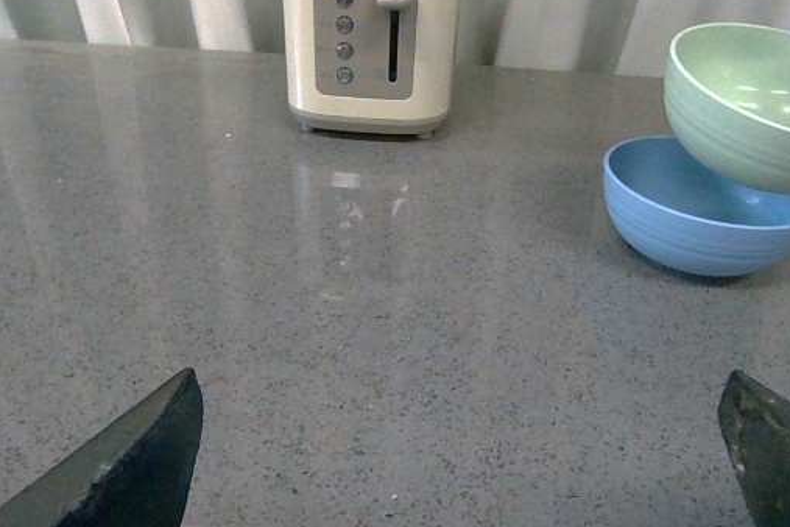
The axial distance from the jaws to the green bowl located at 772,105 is 33.5 centimetres.
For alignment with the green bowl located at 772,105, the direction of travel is right.
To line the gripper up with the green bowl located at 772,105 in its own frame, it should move 24.5 centimetres right and 4.7 centimetres down.
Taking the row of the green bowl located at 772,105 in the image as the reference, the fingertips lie below it.
